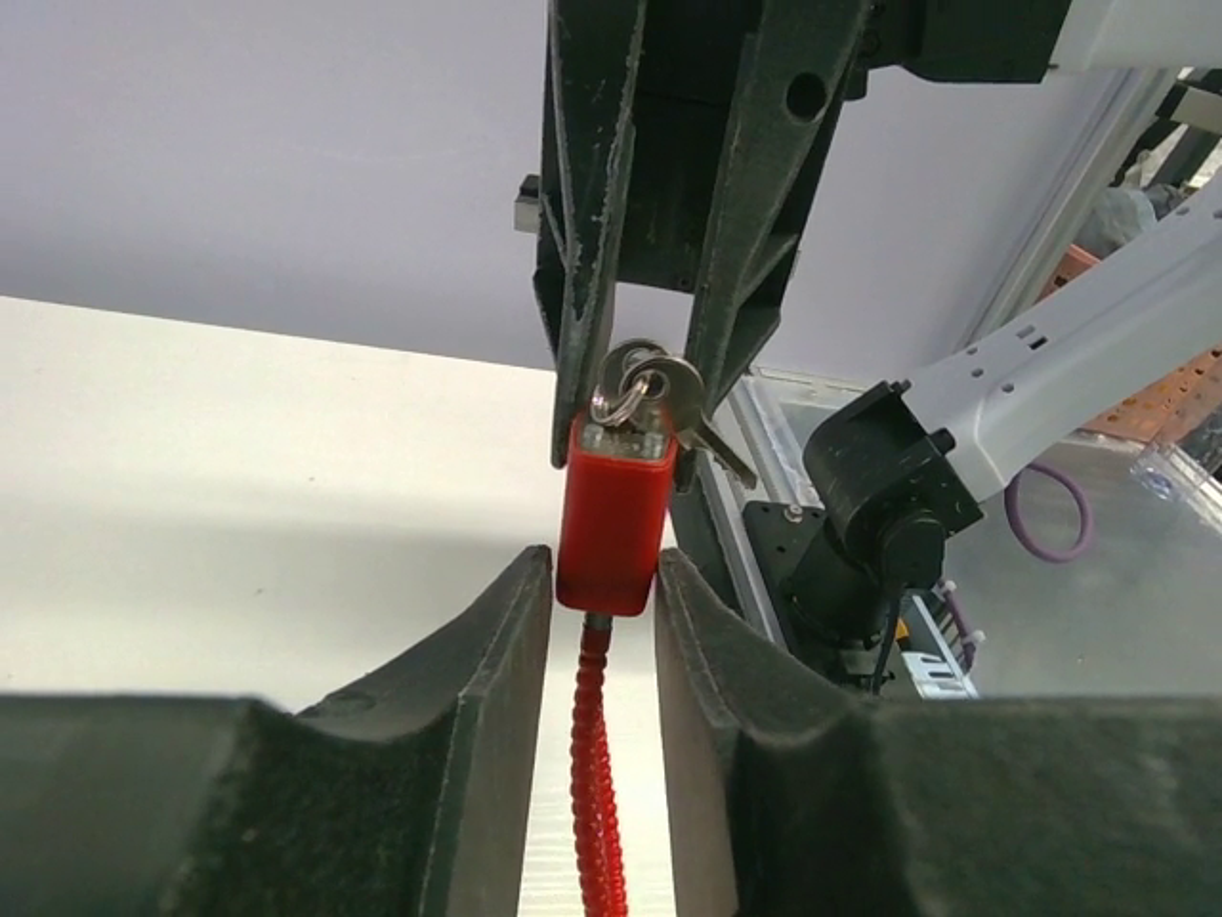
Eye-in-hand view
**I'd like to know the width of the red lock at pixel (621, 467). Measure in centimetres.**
Around 1.7 cm across.

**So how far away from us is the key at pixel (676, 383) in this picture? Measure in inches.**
About 5.1 in.

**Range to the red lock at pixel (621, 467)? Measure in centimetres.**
12.1 cm from the camera.

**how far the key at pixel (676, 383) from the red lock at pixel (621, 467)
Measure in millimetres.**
Approximately 19 mm.

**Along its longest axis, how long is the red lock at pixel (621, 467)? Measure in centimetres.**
around 3.4 cm

